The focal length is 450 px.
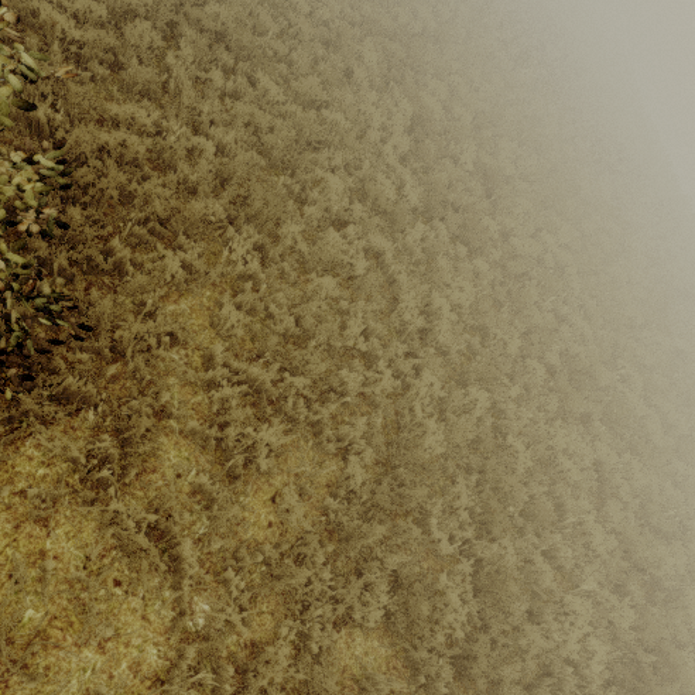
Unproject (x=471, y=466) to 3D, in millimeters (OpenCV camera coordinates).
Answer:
(1881, 1825, 7030)

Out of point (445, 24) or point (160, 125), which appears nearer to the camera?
point (160, 125)

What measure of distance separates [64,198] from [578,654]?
883 cm

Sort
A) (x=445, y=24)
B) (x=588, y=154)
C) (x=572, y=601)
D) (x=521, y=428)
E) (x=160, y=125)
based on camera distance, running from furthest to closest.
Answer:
(x=588, y=154) > (x=445, y=24) > (x=521, y=428) > (x=572, y=601) > (x=160, y=125)

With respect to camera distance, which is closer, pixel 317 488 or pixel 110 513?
pixel 110 513

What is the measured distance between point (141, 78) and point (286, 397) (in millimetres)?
4798

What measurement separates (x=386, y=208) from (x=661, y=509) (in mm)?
8401

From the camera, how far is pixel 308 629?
444 cm

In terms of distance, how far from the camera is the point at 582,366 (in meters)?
9.92

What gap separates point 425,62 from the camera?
13466 millimetres

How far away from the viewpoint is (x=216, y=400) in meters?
4.87

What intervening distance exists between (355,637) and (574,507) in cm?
489

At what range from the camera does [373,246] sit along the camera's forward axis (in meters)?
7.70

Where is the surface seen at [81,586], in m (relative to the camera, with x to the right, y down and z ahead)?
(-2.18, 1.95, 3.66)

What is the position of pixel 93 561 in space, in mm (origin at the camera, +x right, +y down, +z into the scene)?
(-2144, 1801, 3784)

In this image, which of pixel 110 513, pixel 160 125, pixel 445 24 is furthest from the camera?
pixel 445 24

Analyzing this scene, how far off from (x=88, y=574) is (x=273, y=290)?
3868 mm

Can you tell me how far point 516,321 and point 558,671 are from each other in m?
5.95

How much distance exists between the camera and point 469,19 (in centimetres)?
1829

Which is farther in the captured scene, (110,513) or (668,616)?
(668,616)

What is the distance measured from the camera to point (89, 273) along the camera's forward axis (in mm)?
4717

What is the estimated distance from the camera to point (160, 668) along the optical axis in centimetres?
376
